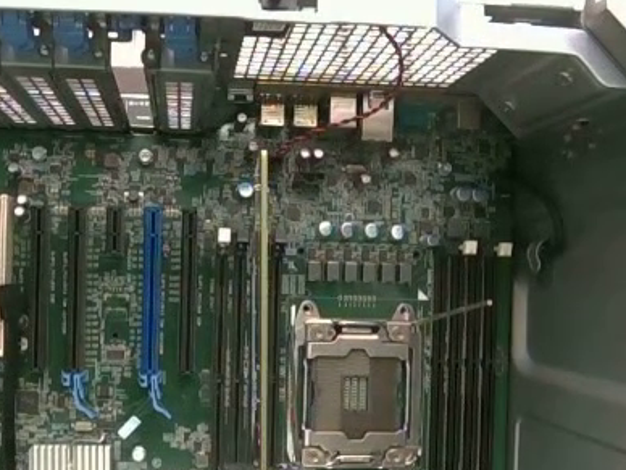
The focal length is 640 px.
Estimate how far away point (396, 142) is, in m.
0.36
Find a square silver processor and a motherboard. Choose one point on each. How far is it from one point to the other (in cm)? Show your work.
Square silver processor: at (354, 373), depth ≈ 35.7 cm
Motherboard: at (125, 235), depth ≈ 35.0 cm
Difference in the image plane ≈ 14.9 cm
Depth difference = 35.7 - 35.0 = 0.7 cm
Total distance = sqrt(difference in the image plane^2 + depth difference^2) = sqrt(14.9^2 + 0.7^2) = 14.9 cm
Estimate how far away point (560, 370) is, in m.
0.32
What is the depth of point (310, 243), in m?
0.36
